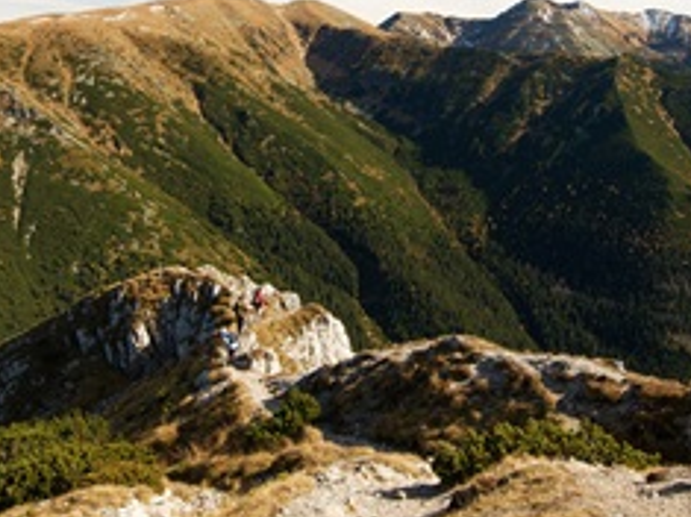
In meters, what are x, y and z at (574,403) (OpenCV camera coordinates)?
(14.09, 8.75, 52.59)

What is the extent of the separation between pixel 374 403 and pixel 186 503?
18.7 meters

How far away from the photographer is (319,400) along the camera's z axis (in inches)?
2390

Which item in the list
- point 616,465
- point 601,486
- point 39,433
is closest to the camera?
point 601,486

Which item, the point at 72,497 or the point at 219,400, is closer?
the point at 72,497

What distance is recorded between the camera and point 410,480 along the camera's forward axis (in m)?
41.3

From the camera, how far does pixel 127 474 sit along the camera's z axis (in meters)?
43.5

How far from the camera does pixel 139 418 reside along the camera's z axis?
65293mm

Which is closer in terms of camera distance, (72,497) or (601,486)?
(601,486)

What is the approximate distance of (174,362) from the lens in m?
80.9

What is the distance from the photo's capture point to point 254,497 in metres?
36.6

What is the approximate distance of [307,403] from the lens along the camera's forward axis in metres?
55.7

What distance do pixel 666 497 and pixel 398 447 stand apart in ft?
78.6

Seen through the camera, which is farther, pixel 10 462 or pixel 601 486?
pixel 10 462

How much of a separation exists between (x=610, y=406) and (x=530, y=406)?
4.68 meters

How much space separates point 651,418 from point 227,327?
43050 millimetres

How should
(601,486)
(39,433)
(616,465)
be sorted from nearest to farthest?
(601,486) → (616,465) → (39,433)

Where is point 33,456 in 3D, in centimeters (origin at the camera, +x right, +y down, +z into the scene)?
(-1554, 973, 4446)

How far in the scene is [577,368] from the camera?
182 ft

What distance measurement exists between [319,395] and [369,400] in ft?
15.2

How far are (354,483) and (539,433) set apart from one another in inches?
359

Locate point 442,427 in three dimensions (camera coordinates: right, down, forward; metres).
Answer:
(5.97, 10.06, 52.62)

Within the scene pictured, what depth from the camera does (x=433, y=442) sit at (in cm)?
5050
